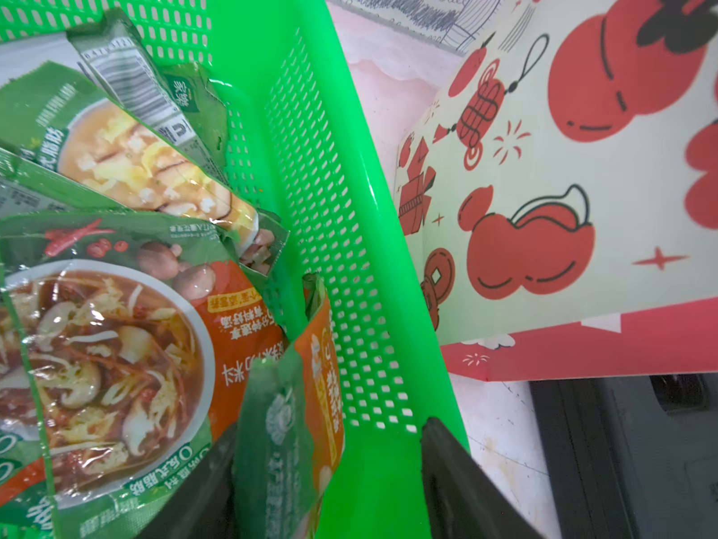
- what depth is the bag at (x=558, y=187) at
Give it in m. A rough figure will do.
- Approximately 0.13 metres.
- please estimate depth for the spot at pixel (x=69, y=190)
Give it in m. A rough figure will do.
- Close to 0.13 metres.
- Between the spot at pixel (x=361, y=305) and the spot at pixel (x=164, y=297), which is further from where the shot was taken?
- The spot at pixel (x=361, y=305), I'd say.
